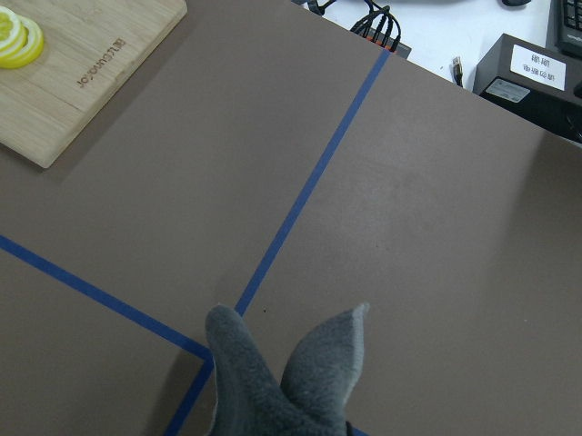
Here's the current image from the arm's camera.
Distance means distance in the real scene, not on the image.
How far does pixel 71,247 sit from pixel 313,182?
~0.238 m

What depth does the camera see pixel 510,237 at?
The depth is 0.446 m.

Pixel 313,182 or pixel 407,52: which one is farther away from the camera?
Pixel 407,52 is the farther one.

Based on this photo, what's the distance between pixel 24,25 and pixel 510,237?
Straight line: 0.544 m.

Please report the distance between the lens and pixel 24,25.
I'd say 0.418 m.

